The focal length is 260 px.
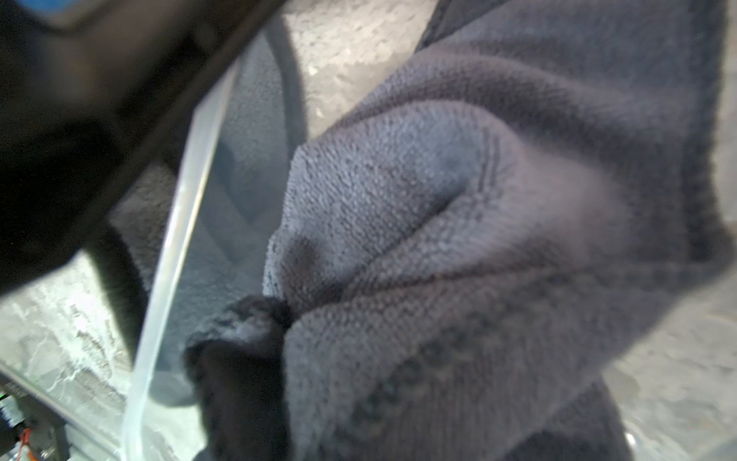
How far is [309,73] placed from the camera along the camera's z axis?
0.386 ft

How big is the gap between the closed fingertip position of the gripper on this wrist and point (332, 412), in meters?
0.048

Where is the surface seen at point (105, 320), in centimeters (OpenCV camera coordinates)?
(-21.1, 7.5, 22.0)

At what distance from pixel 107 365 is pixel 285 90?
283 millimetres

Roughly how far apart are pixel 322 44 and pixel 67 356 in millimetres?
368

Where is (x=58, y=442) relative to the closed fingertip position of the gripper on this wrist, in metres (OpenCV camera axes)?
(-0.340, 0.181, 0.201)

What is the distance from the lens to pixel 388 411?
0.048 metres

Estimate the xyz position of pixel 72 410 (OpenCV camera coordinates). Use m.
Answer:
(-0.304, 0.186, 0.279)

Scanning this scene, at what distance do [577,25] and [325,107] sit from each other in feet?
0.300

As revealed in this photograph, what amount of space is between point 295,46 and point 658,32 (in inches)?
4.93

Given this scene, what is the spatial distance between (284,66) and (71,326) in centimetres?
30.8

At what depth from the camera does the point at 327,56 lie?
11.4 centimetres

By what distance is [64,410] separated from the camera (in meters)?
0.287

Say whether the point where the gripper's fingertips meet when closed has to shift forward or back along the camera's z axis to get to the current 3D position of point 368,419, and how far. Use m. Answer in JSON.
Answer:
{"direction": "back", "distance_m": 0.047}

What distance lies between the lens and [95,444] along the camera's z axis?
0.898 ft

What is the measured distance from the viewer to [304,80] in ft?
0.390

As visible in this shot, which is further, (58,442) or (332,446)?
(58,442)

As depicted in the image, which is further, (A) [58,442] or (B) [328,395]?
(A) [58,442]

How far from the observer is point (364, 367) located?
53 millimetres

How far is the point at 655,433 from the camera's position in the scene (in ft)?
0.312

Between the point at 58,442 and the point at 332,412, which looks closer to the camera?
the point at 332,412

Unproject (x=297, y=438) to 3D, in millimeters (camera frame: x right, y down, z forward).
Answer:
(-11, 40, 52)

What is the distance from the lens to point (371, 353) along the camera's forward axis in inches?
2.15

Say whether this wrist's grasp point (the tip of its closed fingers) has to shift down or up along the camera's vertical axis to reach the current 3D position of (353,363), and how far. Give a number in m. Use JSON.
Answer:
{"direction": "up", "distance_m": 0.024}

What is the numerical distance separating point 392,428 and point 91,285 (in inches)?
11.17
